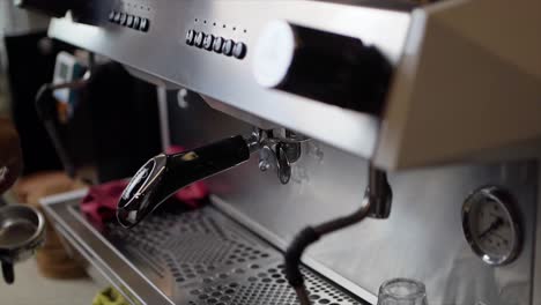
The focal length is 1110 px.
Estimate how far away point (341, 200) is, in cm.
108.2
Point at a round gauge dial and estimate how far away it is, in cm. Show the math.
Position in the image: (493, 225)
Endpoints: (482, 188), (503, 263)
Span in the image = √((503 - 482)² + (263 - 188)²) = 78 px
True span ≈ 6.3 cm
Distance from the camera = focal length × true span / span in the image = 1110 × 6.3 / 78 = 89.7 cm
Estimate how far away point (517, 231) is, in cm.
86.5
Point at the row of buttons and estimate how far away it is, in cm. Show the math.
Position in the image: (216, 44)
Endpoints: (186, 36), (245, 52)
Span in the image = √((245 - 186)² + (52 - 36)²) = 61 px
True span ≈ 4.8 cm
Distance from the camera = focal length × true span / span in the image = 1110 × 4.8 / 61 = 87.3 cm
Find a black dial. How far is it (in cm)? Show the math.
Position in the image: (321, 66)
Endpoints: (257, 47), (386, 86)
Span in the image = √((386 - 257)² + (86 - 47)²) = 135 px
True span ≈ 9.0 cm
Distance from the camera = focal length × true span / span in the image = 1110 × 9.0 / 135 = 74.0 cm
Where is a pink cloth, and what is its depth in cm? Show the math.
Position in the image: (113, 191)
Endpoints: (81, 206), (206, 185)
Span in the image = √((206 - 81)² + (206 - 185)²) = 127 px
True span ≈ 14.8 cm
Distance from the camera = focal length × true span / span in the image = 1110 × 14.8 / 127 = 129.4 cm
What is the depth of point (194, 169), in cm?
94.0
